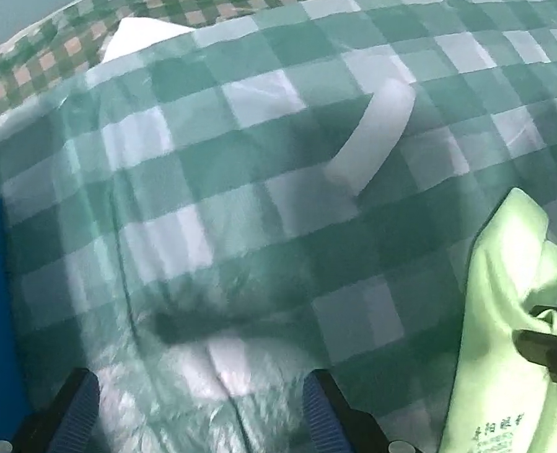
Calculate the distance from the spot at [243, 13] to the spot at [392, 270]. Measure in cm. Roughly is fine. Leave out the unit.

62

Calculate the distance from the spot at [107, 348] to the spot at [153, 422]. Measure in cm. Roughly is fine. Leave out the unit.

4

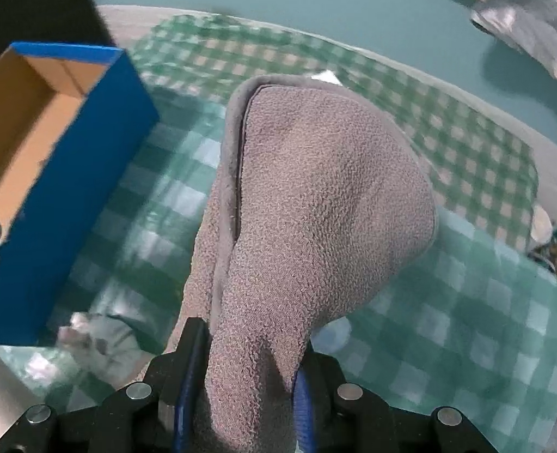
Calculate the distance from the spot at [253, 446] to the spot at [222, 226]. Measure in cm. Roughly is fine. Leave out the unit.

7

Calculate the distance from the spot at [430, 218] to the spot at [239, 126]. Measure in cm. Roughly is fine. Leave out the unit.

8

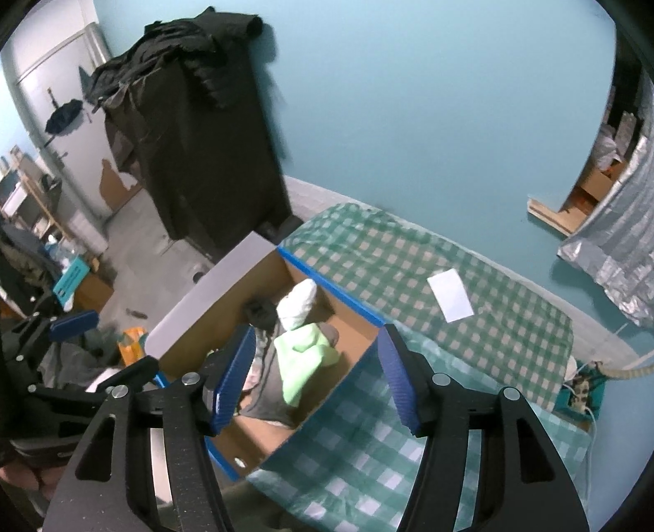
Calculate the distance from the spot at [250, 54] to the spot at [190, 150]. Measure in cm. Roughly is fine. Leave out the unit.

44

Calculate the distance from the spot at [288, 208] to the spot at [502, 275]. Measure in cm. Roughly is fine. Leave out the unit.

109

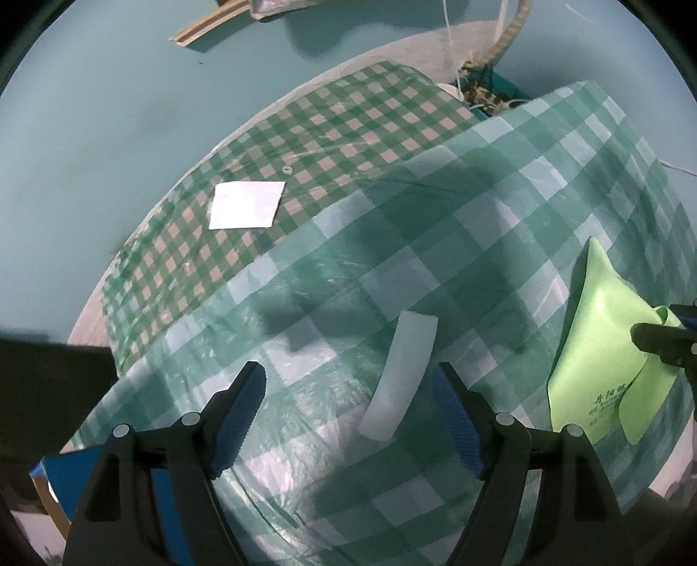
Calculate the distance from the spot at [327, 435] to the spot at [412, 331]. Measure in cm. Roughly is fine. Leave out the unit.

8

Calculate the distance from the spot at [210, 288] to the spot at [390, 361]. Measure in cm. Roughly is fine. Leave out the unit.

54

